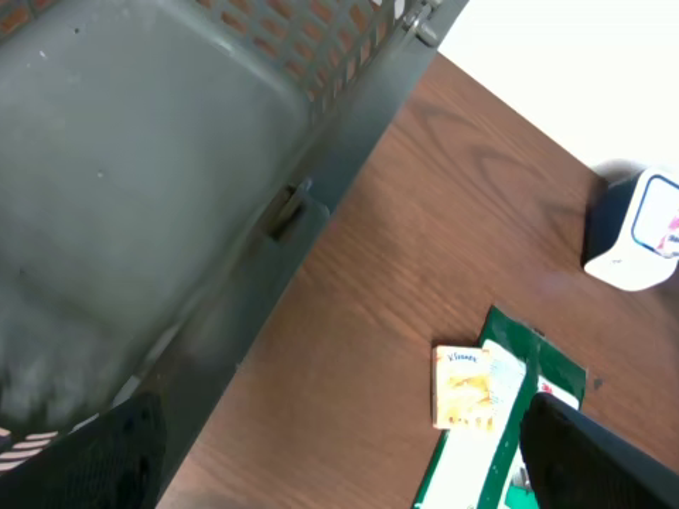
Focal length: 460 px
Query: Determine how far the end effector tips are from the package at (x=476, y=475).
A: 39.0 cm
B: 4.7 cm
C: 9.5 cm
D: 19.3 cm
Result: A
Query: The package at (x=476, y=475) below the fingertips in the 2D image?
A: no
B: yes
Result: B
